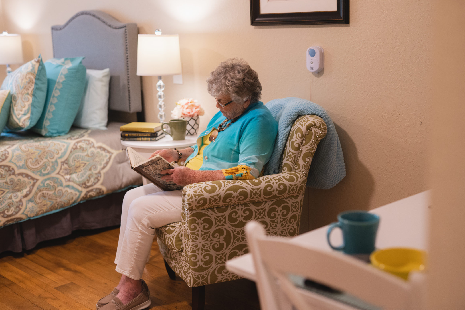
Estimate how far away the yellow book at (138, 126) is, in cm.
265.4
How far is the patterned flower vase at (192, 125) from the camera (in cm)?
266.0
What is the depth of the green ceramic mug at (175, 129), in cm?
253.7
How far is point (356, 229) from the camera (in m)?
0.827
